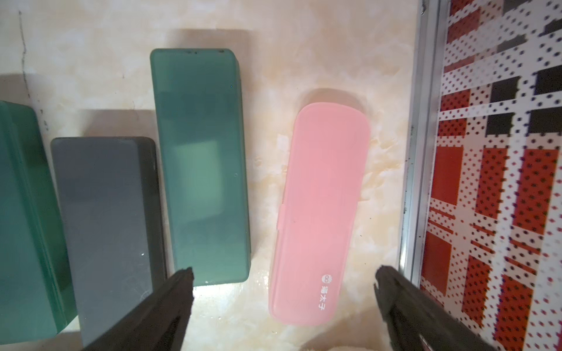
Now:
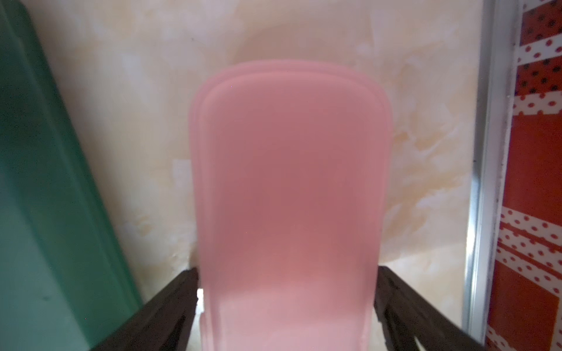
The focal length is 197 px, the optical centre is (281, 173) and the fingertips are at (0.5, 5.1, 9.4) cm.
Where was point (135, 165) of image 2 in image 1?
[261, 134]
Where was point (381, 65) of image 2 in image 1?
[368, 110]
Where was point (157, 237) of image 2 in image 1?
[262, 168]
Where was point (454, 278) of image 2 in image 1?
[394, 215]
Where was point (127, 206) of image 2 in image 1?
[253, 152]
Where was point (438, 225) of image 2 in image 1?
[388, 186]
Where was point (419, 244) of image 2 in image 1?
[379, 194]
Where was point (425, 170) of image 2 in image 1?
[384, 158]
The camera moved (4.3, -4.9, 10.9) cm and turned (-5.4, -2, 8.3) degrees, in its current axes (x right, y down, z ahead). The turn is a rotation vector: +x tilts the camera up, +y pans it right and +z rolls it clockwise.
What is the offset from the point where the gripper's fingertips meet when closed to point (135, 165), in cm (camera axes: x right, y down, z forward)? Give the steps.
Match in image 1: (261, 134)
Lens distortion: small
Without the rotation = (261, 134) rotated by (5.4, 2, -8.3) degrees = (261, 117)
Shift in x = 261 − 135 = 126 px
Pixels from centre = 261 − 281 = -20 px
Depth = (focal length × move right − pixels from centre × move ahead) / shift = (197 × 4.3 − (-20) × 10.9) / 126 = (847.1 − (-218)) / 126 = 1065.1 / 126 = 8.5 cm
Right of the camera = (x − centre x) × depth / focal length = (135 − 281) × 8.5 / 197 = -6.3 cm
Down from the camera = (y − centre y) × depth / focal length = (165 − 173) × 8.5 / 197 = -0.3 cm
From the fingertips = (right, down, depth) − fingertips = (-6.3, -0.3, 8.5) − (0.5, 5.1, 9.4) = (-6.8, -5.4, -0.9) cm
Between the fingers? no
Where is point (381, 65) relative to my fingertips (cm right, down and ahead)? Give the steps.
Match in image 1: (368, 110)
Lens distortion: small
Without the rotation = (368, 110) rotated by (5.4, 2, -8.3) degrees = (368, 74)
Shift in x = 368 − 381 = -13 px
Pixels from centre = 368 − 281 = 87 px
Depth = (focal length × move right − pixels from centre × move ahead) / shift = (197 × 4.3 − 87 × 10.9) / (-13) = (847.1 − 948.3) / (-13) = -101.2 / (-13) = 7.8 cm
Right of the camera ≈ 3.9 cm
Down from the camera ≈ -4.0 cm
From the fingertips = (right, down, depth) − fingertips = (3.9, -4.0, 7.8) − (0.5, 5.1, 9.4) = (3.4, -9.1, -1.6) cm
Between the fingers? no
